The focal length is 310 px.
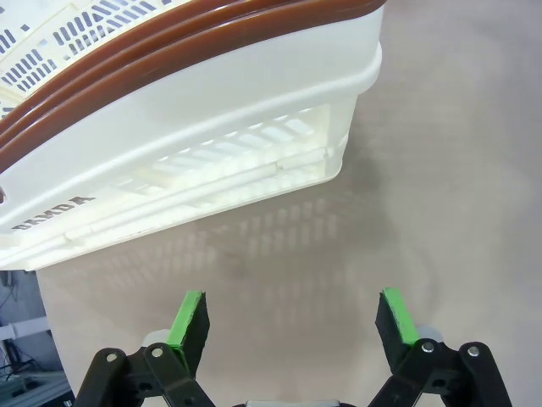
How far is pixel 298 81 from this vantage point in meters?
0.081

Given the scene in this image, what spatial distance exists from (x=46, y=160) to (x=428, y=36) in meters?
0.333

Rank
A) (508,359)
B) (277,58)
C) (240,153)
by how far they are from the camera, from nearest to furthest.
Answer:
(277,58)
(240,153)
(508,359)

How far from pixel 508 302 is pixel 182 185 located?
29.2cm

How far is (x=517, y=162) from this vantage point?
226 mm

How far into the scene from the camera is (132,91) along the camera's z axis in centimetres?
6.5

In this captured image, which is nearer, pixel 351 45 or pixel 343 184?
pixel 351 45

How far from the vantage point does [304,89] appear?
8.5cm

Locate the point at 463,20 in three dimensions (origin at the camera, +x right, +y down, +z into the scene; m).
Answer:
(0.216, -0.210, 0.247)

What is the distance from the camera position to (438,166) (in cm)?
24.0

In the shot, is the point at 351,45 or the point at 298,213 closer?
the point at 351,45

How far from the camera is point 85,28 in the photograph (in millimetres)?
262

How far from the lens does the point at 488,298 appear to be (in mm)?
219

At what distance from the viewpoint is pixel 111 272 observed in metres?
0.277

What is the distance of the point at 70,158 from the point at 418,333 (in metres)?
0.135

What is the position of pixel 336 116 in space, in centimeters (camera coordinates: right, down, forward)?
(2.9, -4.1, 12.9)

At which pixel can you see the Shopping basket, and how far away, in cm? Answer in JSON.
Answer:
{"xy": [211, 110], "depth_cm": 8.4}

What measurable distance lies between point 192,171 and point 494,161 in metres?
0.262
